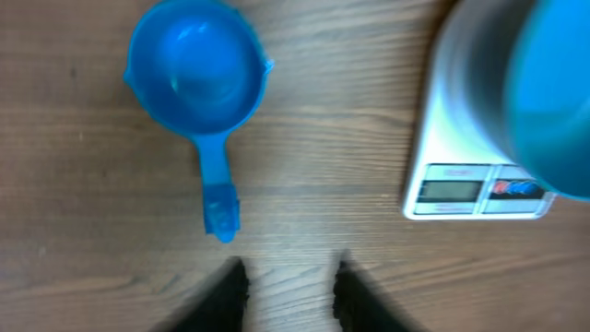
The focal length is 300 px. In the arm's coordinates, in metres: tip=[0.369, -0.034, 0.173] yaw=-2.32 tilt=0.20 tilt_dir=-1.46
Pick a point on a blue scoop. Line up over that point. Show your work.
Blue scoop: pixel (199, 67)
Going straight down, the gripper lands at: (268, 145)
Error right in the picture ≈ -0.052 m
Error up in the picture ≈ 0.065 m
Picture right, in the arm's axes = (cos(yaw), sin(yaw)) = (cos(-2.32), sin(-2.32)) = (-0.681, -0.732)
Picture up, in the arm's axes = (-sin(yaw), cos(yaw)) = (0.732, -0.681)
Move = error right × picture right + error up × picture up = -0.052 × (-0.681, -0.732) + 0.065 × (0.732, -0.681) = (0.083, -0.006) m
New position = tip + move = (0.369, -0.034) + (0.083, -0.006) = (0.452, -0.040) m
Length of the move = √(0.083² + (-0.006)²) = 0.083 m
Lined up before the move (within 0.02 m)? 0.083 ≥ 0.02, so no
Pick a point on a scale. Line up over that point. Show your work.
Scale: pixel (467, 183)
Going straight down, the gripper lands at: (268, 145)
Error right in the picture ≈ 0.186 m
Error up in the picture ≈ -0.037 m
Picture right, in the arm's axes = (cos(yaw), sin(yaw)) = (cos(-2.32), sin(-2.32)) = (-0.681, -0.732)
Picture up, in the arm's axes = (-sin(yaw), cos(yaw)) = (0.732, -0.681)
Move = error right × picture right + error up × picture up = 0.186 × (-0.681, -0.732) + (-0.037) × (0.732, -0.681) = (-0.154, -0.111) m
New position = tip + move = (0.369, -0.034) + (-0.154, -0.111) = (0.215, -0.145) m
Length of the move = √((-0.154)² + (-0.111)²) = 0.190 m
Lined up before the move (within 0.02 m)? 0.190 ≥ 0.02, so no
